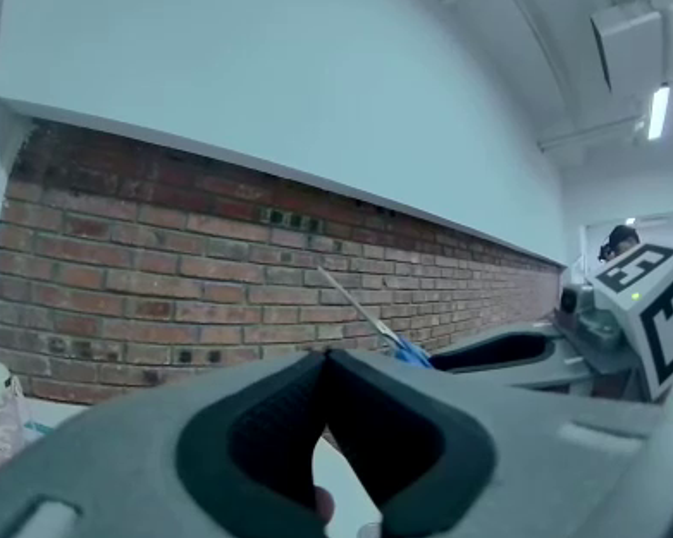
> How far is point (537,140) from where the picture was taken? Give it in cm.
Around 270.8 centimetres
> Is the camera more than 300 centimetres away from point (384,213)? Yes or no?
No
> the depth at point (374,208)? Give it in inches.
Around 39.9 inches
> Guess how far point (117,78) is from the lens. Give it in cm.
Around 35.5 centimetres
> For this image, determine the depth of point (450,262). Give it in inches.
Around 54.4 inches
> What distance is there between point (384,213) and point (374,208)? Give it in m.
Around 0.064 metres
